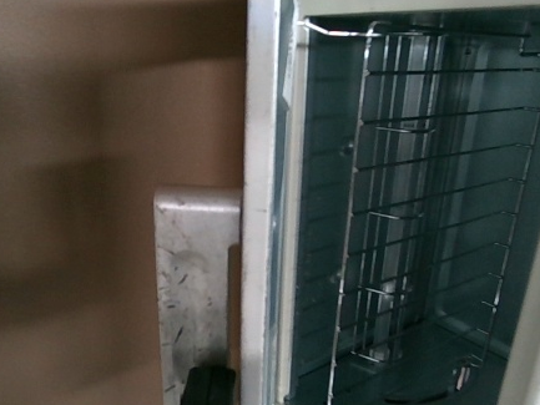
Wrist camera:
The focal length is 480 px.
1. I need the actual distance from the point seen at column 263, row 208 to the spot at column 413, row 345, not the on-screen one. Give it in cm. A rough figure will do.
Roughly 34cm.
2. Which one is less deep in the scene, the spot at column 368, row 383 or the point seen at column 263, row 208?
The point seen at column 263, row 208.
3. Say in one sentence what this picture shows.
A close view into an open, oven-like compartment with a wire rack inside, next to a plain brown surface and a scuffed silver-grey piece.
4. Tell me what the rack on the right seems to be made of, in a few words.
Shiny metal wire
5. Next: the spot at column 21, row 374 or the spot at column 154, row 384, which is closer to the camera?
The spot at column 21, row 374.
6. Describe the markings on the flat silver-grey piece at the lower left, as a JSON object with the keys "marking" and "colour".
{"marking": "scattered scuffs and short streaks", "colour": "dark grey"}
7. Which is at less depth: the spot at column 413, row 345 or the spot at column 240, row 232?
The spot at column 240, row 232.
